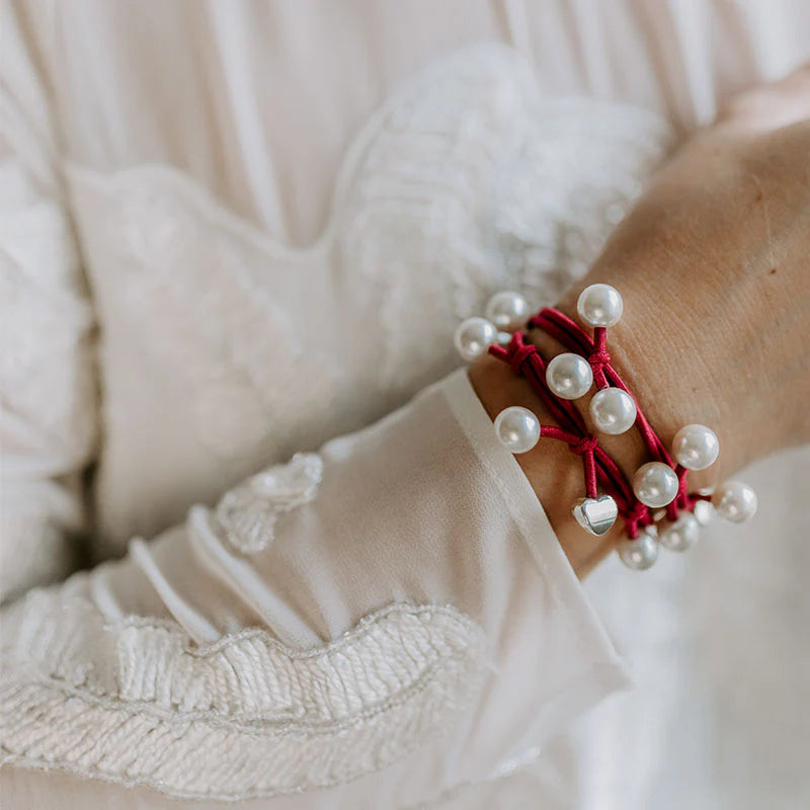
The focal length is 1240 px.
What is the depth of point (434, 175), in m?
0.332
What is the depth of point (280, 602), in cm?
29.8
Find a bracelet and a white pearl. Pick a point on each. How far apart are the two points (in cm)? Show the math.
Bracelet: pixel (611, 415), depth ≈ 28.1 cm
White pearl: pixel (613, 411), depth ≈ 28.0 cm
Offset in the image plane ≈ 0.1 cm
Depth offset = 28.1 − 28.0 = 0.1 cm
Total distance = √(offset in the image plane² + depth offset²) = √(0.1² + 0.1²) = 0.1 cm
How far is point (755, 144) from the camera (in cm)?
31.4
